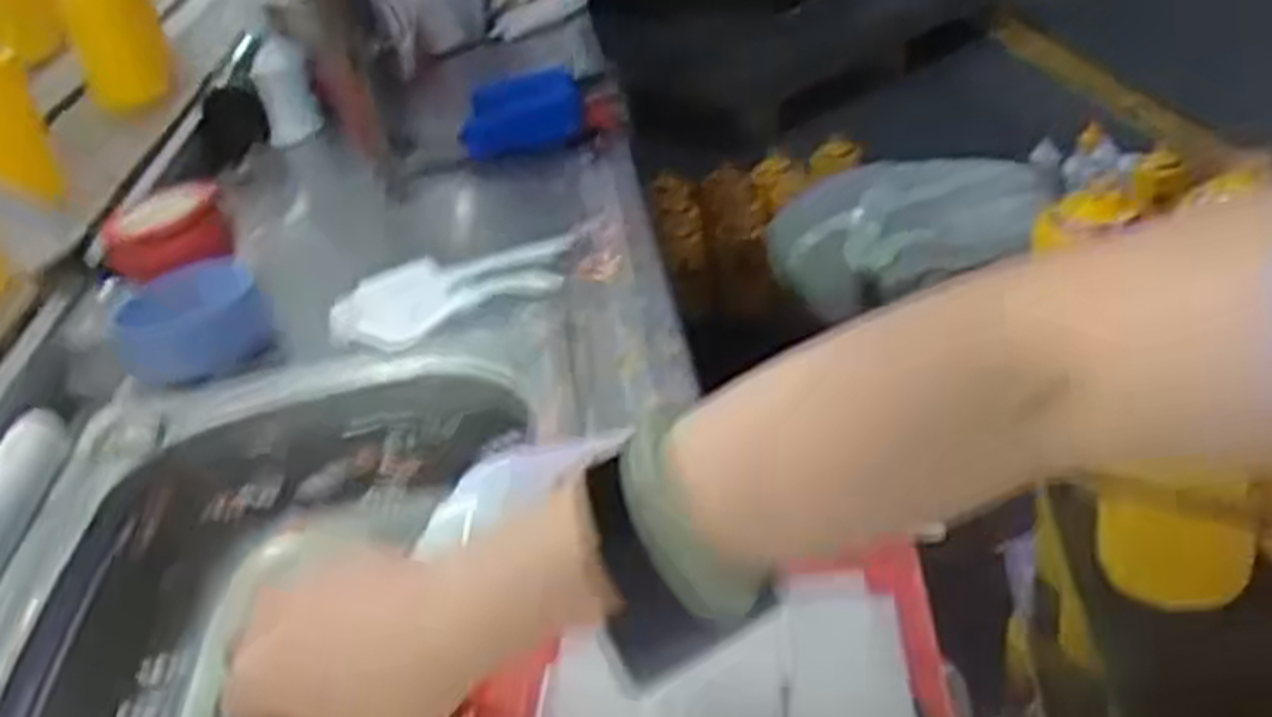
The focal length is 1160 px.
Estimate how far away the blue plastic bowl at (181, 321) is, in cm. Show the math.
Opposite edges: (116, 356), (264, 297)
Physical span ≈ 11.9 cm
Span in pixels = √((264 − 116)² + (356 − 297)²) = 159 px
Distance = focal length × physical span / span in pixels = 1160 × 11.9 / 159 = 86.8 cm
